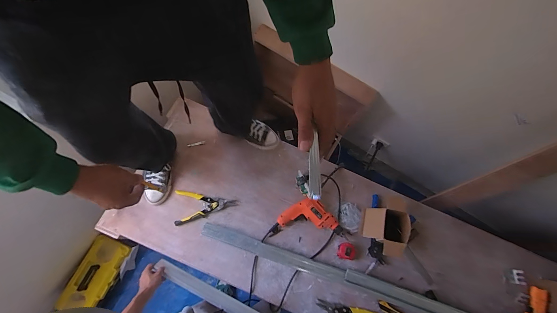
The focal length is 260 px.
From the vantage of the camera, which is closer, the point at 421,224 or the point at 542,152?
the point at 542,152

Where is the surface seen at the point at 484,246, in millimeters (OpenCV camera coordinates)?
(825, 359, 1053)

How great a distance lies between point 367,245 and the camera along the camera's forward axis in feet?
3.375

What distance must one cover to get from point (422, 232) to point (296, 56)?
0.941 meters

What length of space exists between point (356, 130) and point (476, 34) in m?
0.815

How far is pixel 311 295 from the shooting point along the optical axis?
38.10 inches

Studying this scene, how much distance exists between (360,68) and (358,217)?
96.5 centimetres

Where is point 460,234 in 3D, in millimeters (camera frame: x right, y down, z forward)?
(724, 310, 1047)

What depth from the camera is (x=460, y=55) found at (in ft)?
3.407

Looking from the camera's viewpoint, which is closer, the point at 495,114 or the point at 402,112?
the point at 495,114

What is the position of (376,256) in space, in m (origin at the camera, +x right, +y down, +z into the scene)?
(0.374, 0.385, 1.009)

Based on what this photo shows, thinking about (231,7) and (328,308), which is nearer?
(231,7)

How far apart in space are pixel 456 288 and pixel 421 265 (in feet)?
0.462

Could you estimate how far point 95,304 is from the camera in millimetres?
1337

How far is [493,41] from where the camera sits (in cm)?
85.5

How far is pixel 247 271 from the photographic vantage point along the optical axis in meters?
0.971

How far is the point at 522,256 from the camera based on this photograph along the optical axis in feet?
3.324

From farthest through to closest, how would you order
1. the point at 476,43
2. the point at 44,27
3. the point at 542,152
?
the point at 476,43 → the point at 542,152 → the point at 44,27

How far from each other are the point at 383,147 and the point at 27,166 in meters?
1.560

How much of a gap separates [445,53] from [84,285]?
2.025 m

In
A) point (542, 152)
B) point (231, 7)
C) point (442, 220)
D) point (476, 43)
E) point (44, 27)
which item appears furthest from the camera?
point (442, 220)

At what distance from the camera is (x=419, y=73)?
1.276 m

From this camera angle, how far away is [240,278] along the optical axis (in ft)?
3.149
